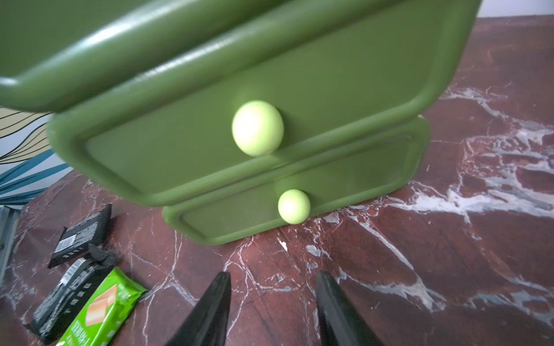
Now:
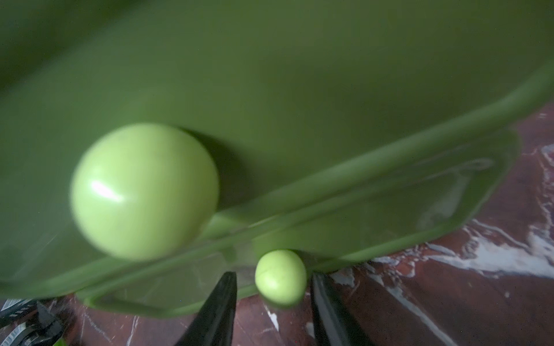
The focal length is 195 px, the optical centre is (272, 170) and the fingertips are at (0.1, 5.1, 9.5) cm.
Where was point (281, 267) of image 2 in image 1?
[296, 198]
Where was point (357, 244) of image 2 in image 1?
[343, 191]
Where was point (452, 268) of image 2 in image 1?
[401, 210]
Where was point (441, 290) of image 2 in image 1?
[392, 222]
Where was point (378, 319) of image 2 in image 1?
[353, 240]
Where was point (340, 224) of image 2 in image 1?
[332, 173]
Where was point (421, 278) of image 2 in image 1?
[382, 216]
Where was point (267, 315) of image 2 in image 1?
[278, 243]
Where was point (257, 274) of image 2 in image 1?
[280, 203]
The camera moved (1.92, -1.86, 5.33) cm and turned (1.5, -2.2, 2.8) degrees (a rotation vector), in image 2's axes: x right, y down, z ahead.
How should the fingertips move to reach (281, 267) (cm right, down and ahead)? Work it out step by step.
In image 1: (296, 198)
Lens distortion: small
Without the rotation = (296, 198) rotated by (-1.5, 2.2, -2.8) degrees = (305, 202)
Shift in y = 202 - 267 = -65 px
Pixels from centre = 202 - 170 = 32 px
Depth = (focal length * move down - pixels from centre * move ahead) / shift = (195 * (-1.86) - 32 * 5.33) / (-65) = (-362.7 - 170.56) / (-65) = -533.26 / (-65) = 8.2 cm
Right of the camera ~ 0.4 cm
Down from the camera ~ 3.8 cm
From the fingertips = (right, down, depth) - fingertips = (0.4, 3.8, 8.2) - (0.1, 5.1, 9.5) = (0.3, -1.3, -1.3) cm
Would closing now pinch that exact spot? maybe
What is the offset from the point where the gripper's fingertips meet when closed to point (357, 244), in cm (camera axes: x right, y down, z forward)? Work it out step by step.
In image 1: (343, 191)
Lens distortion: small
Without the rotation = (343, 191) rotated by (-1.5, 2.2, -2.8) degrees = (353, 193)
Shift in y = 193 - 244 = -51 px
Pixels from centre = 193 - 170 = 23 px
Depth = (focal length * move down - pixels from centre * move ahead) / shift = (195 * (-1.86) - 23 * 5.33) / (-51) = (-362.7 - 122.59) / (-51) = -485.29 / (-51) = 9.5 cm
Right of the camera ~ 4.2 cm
Down from the camera ~ 3.4 cm
From the fingertips = (right, down, depth) - fingertips = (4.2, 3.4, 9.5) - (0.1, 5.1, 9.5) = (4.1, -1.7, 0.0) cm
Would closing now pinch that exact spot? maybe
